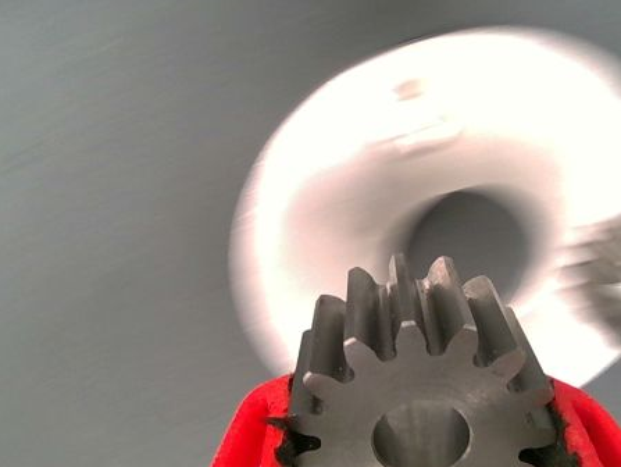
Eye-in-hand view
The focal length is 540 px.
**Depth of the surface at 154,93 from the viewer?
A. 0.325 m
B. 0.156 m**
B.

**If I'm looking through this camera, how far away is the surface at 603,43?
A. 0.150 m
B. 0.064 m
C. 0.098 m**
A.

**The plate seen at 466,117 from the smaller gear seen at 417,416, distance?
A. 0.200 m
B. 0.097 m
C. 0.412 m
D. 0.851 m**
B.

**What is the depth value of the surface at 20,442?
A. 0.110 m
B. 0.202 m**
B.

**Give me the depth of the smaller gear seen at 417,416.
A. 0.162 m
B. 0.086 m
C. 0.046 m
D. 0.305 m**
B.

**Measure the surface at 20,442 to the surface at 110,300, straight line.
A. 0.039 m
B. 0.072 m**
B.

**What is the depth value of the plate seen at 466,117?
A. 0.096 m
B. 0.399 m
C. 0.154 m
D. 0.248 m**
C.

